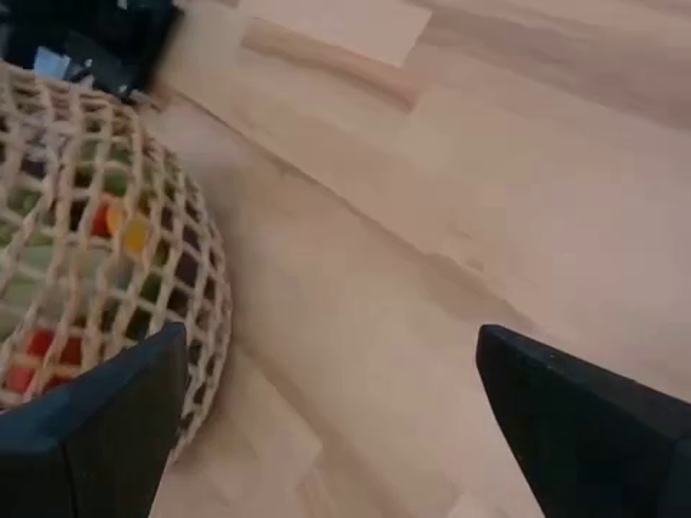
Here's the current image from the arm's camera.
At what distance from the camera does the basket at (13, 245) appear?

about 23.3 centimeters

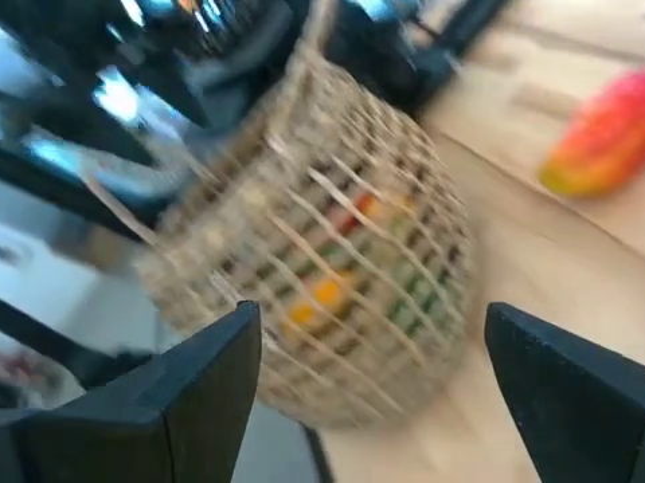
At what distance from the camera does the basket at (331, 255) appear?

about 31.8 centimeters

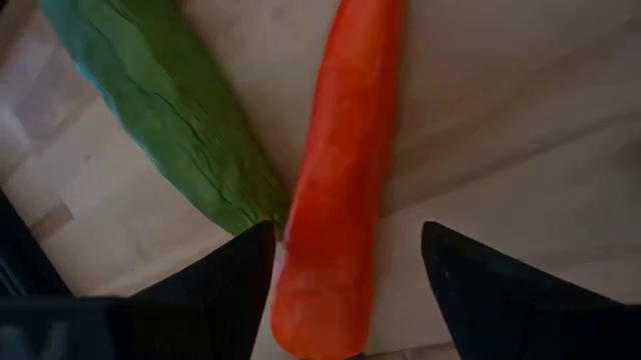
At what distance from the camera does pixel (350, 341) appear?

about 11.5 centimeters

